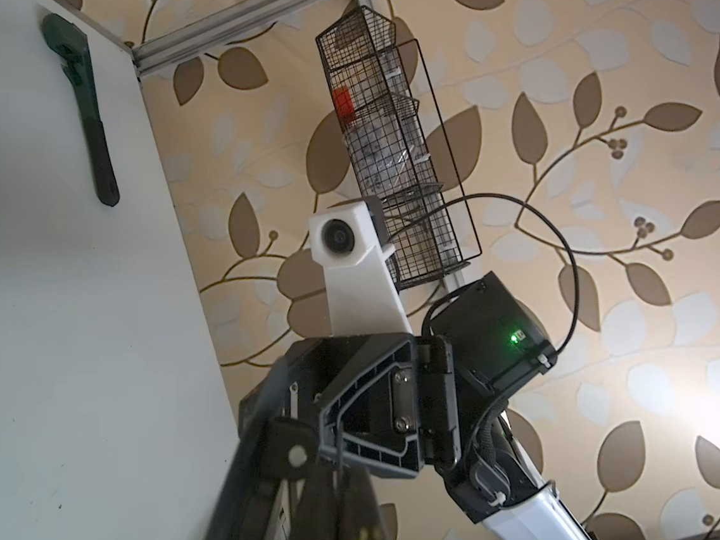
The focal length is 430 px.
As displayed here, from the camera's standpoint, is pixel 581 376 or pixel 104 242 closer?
pixel 104 242

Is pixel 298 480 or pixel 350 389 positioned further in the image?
pixel 350 389

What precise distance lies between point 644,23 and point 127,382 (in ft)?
2.95

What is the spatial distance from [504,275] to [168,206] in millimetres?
561

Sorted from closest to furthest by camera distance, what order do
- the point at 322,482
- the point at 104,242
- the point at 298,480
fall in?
the point at 322,482, the point at 298,480, the point at 104,242

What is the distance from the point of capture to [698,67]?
2.257ft

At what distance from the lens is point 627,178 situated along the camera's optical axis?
70.3 cm

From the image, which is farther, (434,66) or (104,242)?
(434,66)

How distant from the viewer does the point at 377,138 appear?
22.55 inches

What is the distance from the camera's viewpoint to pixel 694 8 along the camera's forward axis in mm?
685

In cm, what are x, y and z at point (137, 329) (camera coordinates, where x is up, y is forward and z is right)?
(-6.8, 51.2, -27.4)

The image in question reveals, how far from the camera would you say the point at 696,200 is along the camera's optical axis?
2.286 feet

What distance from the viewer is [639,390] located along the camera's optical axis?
0.72 metres

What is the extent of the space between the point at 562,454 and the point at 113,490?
2.164 ft

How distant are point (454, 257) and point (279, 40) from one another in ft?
1.57

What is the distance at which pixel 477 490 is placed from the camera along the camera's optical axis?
314mm

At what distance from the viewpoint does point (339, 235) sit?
26.1 cm

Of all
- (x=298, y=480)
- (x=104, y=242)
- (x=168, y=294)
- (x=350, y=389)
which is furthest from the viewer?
(x=168, y=294)

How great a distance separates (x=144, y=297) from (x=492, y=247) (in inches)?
21.23

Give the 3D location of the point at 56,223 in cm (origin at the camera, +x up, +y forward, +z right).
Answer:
(4.6, 42.5, -31.7)

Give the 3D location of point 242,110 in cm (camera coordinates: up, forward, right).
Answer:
(27.5, 75.8, -21.8)

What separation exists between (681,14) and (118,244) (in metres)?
0.91

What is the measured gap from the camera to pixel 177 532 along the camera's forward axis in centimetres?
48.8
